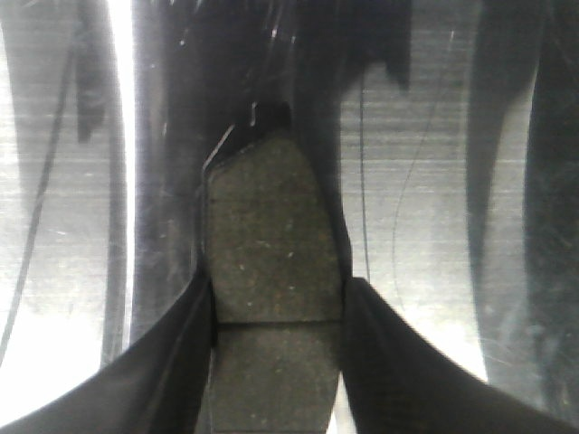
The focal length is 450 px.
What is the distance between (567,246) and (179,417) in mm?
124

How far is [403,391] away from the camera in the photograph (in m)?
0.068

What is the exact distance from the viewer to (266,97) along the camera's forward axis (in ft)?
0.403

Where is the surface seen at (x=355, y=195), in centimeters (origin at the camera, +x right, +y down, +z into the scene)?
(2.3, 0.0, 13.1)

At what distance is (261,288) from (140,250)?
1.54 inches

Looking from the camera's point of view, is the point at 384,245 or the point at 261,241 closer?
the point at 261,241

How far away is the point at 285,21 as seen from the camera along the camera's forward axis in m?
0.119

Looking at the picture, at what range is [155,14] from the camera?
4.60 inches

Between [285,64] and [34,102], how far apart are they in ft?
0.220

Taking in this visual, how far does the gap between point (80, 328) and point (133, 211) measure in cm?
3.9

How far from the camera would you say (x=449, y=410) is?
62 mm

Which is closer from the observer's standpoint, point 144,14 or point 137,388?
point 137,388

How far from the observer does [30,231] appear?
12.6 cm

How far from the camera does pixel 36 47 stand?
0.118 metres

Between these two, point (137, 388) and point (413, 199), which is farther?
point (413, 199)

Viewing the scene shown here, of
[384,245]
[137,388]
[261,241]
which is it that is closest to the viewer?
[137,388]

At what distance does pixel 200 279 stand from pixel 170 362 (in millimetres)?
38

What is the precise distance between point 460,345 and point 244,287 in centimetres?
7.8

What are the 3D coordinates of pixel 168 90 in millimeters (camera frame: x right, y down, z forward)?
(-29, -28, 120)

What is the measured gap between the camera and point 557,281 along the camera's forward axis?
0.142 m

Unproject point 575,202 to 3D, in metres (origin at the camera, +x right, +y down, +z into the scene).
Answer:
(0.090, 0.002, 0.137)

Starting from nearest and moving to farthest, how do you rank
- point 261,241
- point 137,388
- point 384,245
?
point 137,388, point 261,241, point 384,245

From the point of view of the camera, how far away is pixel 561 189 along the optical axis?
136 millimetres
